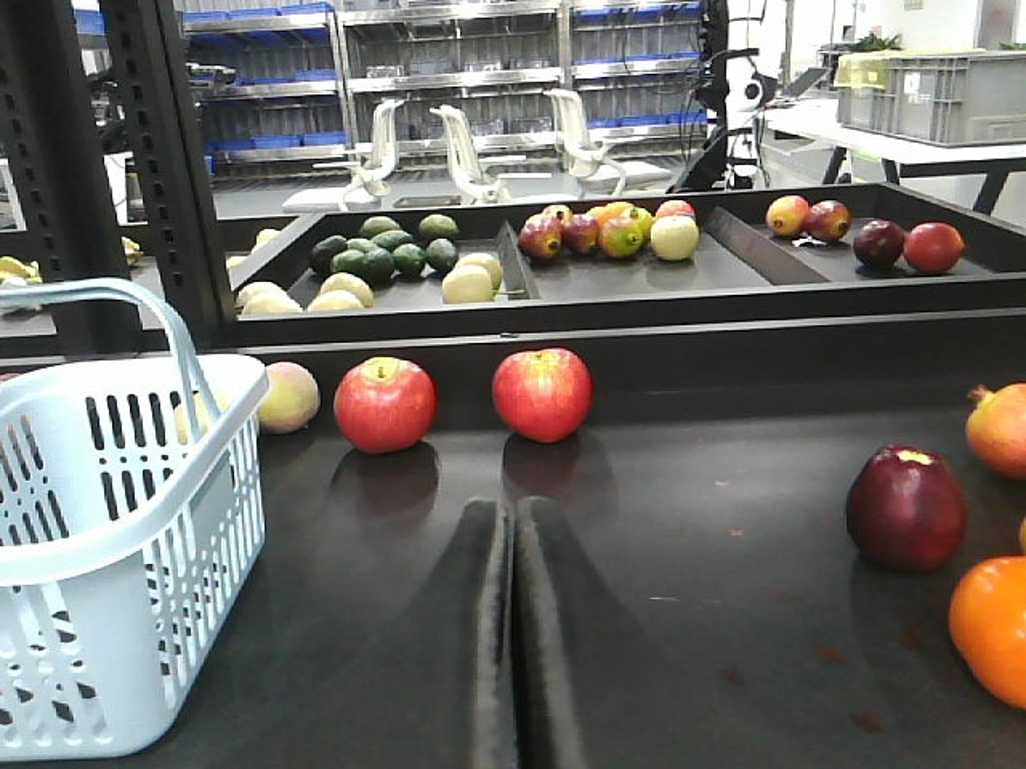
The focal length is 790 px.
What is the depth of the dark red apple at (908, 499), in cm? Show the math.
Physical span ≈ 8.3 cm
Edge pixels: (897, 569), (917, 448)
Span in pixels = √((917 - 897)² + (569 - 448)²) = 123 px
Distance from the camera = focal length · physical span / span in pixels = 790 · 8.3 / 123 = 53.3 cm
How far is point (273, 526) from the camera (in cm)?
67.0
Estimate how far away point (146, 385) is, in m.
0.623
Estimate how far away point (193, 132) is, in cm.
88.5
